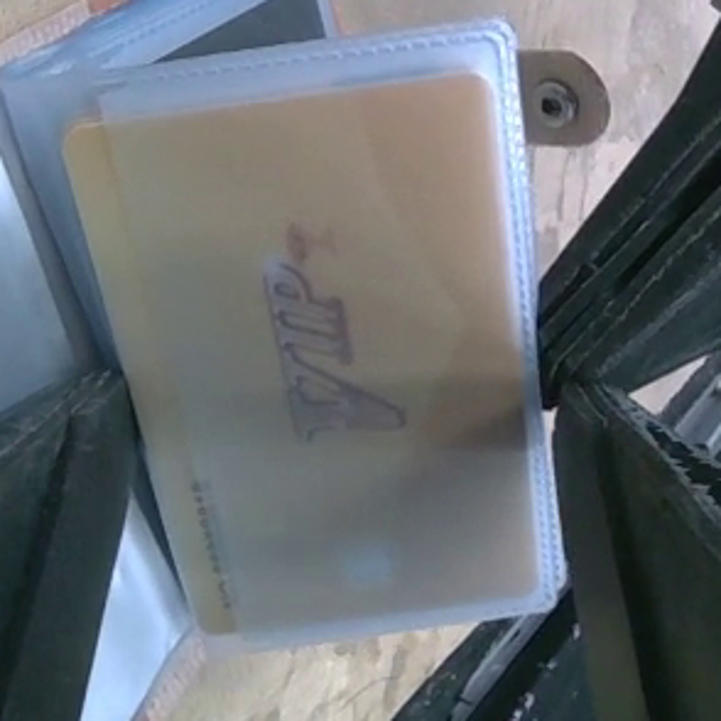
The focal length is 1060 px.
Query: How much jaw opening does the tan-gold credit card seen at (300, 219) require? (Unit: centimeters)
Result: 5.4
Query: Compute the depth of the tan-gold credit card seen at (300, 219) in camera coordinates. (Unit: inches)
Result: 5.3
